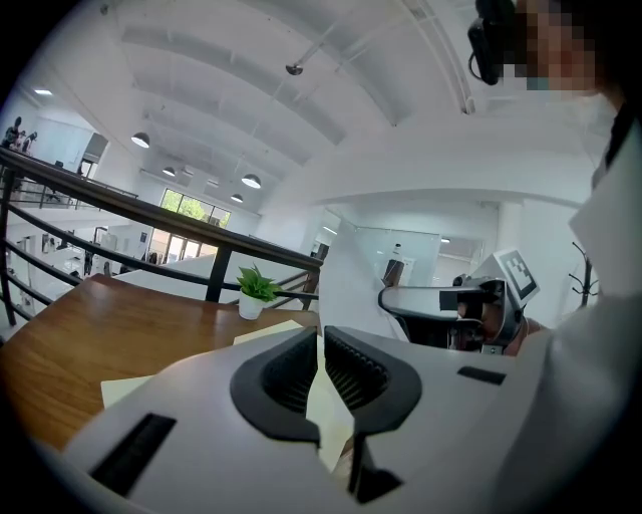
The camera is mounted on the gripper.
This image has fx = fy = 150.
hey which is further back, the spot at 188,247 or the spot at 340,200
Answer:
spot at 188,247
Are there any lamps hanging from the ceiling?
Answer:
Yes, several
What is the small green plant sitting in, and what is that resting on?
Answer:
The plant is in a small white pot on the brown wooden table.
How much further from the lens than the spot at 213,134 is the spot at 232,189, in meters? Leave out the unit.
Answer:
2.19
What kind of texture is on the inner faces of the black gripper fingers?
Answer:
Ridged, with raised ribs
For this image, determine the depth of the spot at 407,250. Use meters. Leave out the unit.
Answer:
3.41
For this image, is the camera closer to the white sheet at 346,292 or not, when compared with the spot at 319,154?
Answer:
yes
